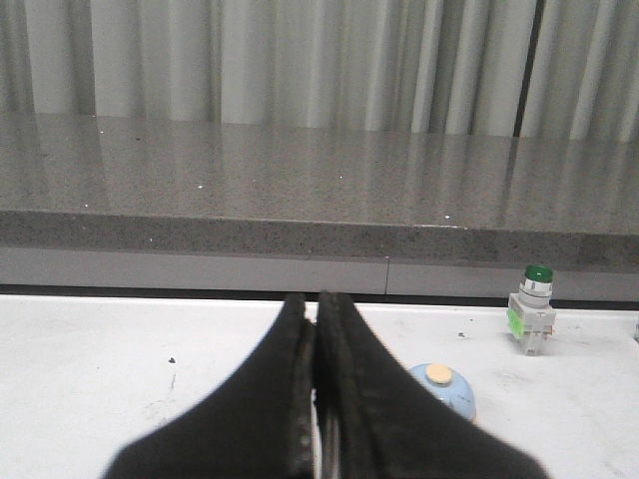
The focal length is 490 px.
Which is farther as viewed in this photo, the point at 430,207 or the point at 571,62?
the point at 571,62

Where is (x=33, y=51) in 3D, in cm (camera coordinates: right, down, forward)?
(-60.2, -34.8, 103.6)

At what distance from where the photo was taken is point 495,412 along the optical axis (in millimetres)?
392

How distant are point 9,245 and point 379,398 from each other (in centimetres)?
55.2

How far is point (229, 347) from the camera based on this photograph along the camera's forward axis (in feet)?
1.498

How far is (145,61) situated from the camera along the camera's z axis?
108.3 cm

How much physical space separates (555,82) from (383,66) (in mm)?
395

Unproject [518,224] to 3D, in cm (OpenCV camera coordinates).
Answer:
(21.7, 0.7, 53.8)

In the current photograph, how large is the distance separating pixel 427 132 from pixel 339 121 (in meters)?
0.204

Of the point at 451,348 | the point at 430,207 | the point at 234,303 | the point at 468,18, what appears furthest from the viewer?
the point at 468,18

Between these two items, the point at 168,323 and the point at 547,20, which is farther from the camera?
the point at 547,20

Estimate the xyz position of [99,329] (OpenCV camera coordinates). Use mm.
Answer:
(-212, 108, 473)

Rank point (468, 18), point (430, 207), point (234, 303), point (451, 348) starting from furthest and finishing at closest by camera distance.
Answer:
point (468, 18) → point (430, 207) → point (234, 303) → point (451, 348)

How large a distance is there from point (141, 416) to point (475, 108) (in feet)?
3.284

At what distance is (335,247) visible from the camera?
0.521m

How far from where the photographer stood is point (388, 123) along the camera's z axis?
1.129 metres

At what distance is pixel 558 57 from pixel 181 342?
1026mm

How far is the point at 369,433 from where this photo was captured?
65 mm

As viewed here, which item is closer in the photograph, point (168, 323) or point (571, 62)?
point (168, 323)

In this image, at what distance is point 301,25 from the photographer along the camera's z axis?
105.8cm

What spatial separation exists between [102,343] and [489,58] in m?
0.986

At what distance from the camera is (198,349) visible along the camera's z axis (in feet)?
1.479

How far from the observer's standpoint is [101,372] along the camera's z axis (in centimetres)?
41.3
